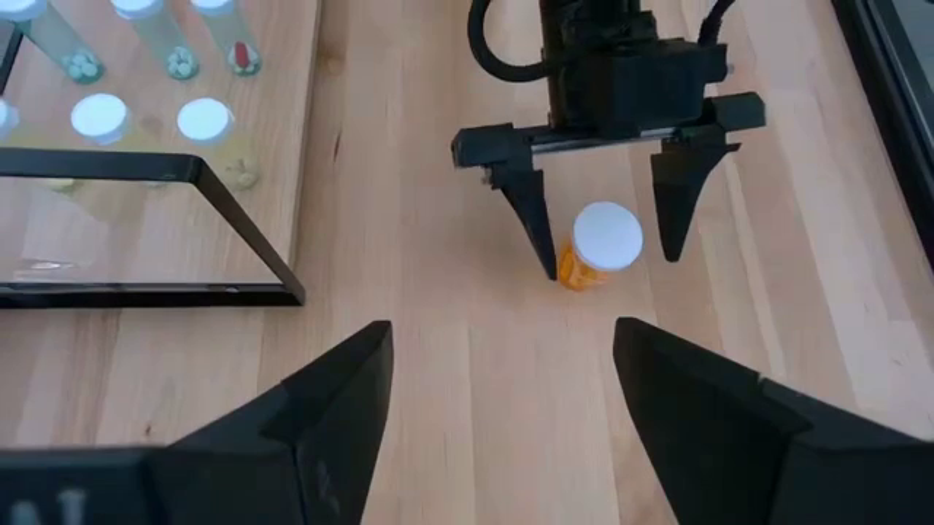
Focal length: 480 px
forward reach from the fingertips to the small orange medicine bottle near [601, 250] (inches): 7.2
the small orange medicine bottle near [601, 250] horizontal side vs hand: right
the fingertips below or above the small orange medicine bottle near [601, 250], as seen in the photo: below
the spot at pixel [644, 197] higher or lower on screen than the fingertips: higher
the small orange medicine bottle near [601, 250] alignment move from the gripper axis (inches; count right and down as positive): 2.9, 1.7
